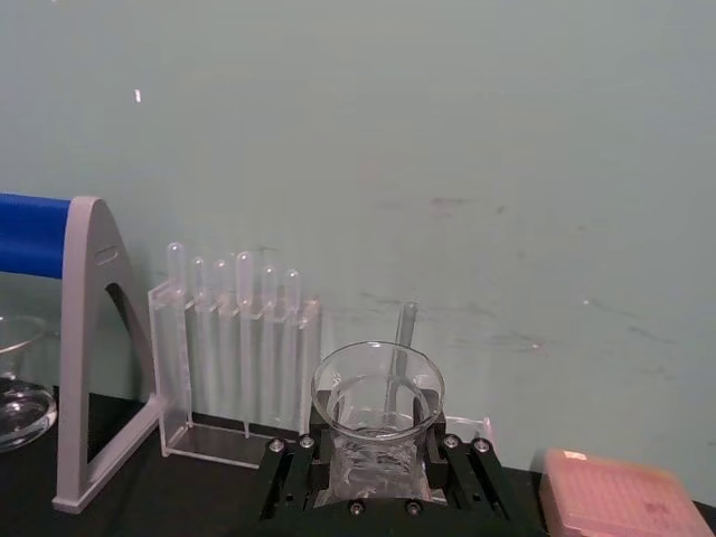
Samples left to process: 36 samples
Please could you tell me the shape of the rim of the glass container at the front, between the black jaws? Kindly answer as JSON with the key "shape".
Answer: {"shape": "round"}
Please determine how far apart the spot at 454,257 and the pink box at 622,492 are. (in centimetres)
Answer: 25.7
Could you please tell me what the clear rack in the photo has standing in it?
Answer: Several clear tubes, with rounded tops, are standing in the clear rack.
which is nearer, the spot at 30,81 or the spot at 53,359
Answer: spot at 30,81
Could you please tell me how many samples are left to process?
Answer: 36 samples
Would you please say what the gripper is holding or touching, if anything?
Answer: The gripper appears to be holding a clear glass beaker.
